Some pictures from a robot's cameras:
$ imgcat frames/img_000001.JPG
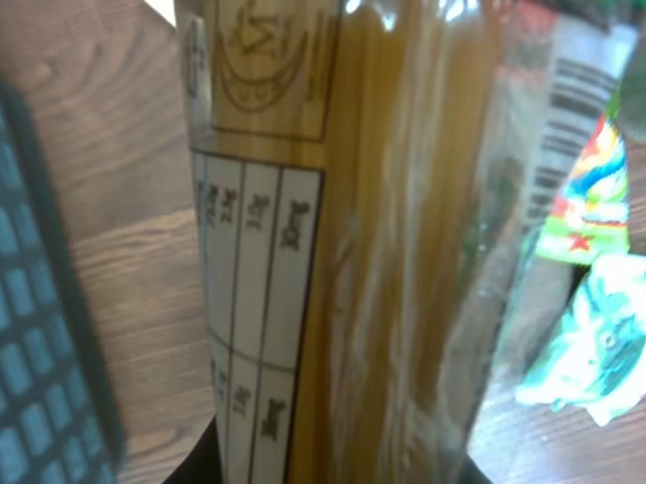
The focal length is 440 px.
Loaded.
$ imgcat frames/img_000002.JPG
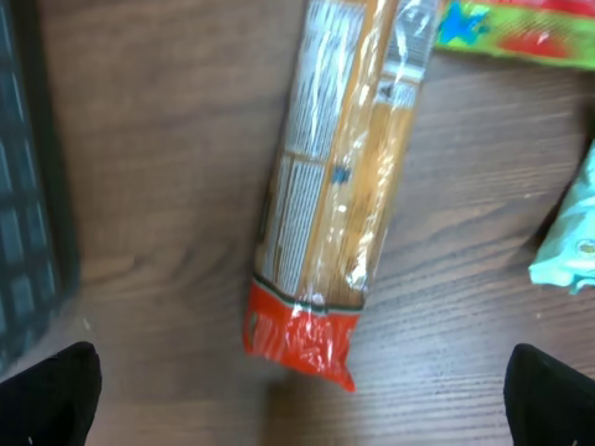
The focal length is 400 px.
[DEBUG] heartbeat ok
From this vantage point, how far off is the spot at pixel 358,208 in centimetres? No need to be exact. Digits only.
22
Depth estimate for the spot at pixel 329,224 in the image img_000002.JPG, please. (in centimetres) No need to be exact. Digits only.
22
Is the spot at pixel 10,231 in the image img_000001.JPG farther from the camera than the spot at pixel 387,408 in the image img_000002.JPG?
No
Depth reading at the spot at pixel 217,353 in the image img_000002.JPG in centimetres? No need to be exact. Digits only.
30
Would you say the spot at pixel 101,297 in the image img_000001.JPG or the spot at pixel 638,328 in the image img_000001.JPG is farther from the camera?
spot at pixel 101,297 in the image img_000001.JPG
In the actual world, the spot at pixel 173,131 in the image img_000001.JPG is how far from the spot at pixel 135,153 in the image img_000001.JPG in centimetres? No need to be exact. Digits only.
3
